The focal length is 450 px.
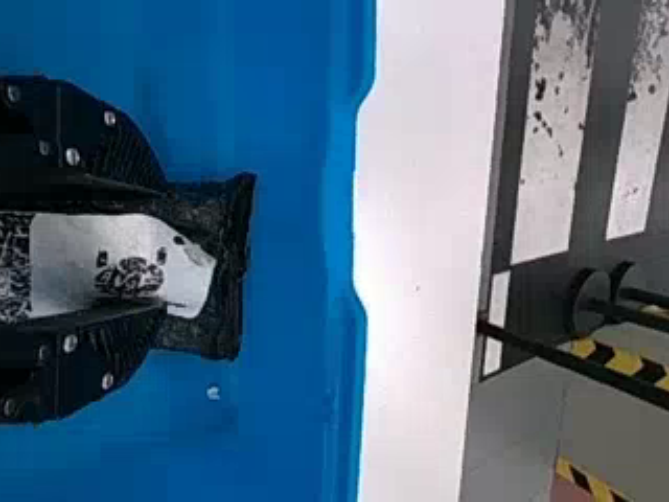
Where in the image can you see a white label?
(70, 252)

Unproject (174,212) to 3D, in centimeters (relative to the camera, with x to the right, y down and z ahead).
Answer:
(-6.6, -1.6, 18.2)

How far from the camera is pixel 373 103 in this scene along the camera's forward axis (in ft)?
0.860

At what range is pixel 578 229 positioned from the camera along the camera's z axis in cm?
198.1

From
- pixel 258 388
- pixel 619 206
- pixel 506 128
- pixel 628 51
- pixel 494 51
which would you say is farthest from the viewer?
pixel 619 206

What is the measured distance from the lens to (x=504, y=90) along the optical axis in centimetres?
150.1

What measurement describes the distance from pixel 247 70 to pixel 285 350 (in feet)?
0.412

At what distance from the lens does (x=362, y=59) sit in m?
0.162

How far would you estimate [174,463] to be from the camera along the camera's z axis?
0.220m

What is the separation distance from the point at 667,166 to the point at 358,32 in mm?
2803

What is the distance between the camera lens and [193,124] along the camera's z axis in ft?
0.672

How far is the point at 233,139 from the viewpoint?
0.207m

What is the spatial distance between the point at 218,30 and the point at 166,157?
0.207 feet

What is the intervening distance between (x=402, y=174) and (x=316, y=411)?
0.511ft

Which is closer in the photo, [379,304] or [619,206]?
[379,304]

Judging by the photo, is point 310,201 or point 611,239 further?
point 611,239

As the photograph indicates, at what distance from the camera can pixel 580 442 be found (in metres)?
2.211

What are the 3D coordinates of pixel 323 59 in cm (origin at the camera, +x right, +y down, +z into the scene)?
(-0.4, -7.0, 16.5)
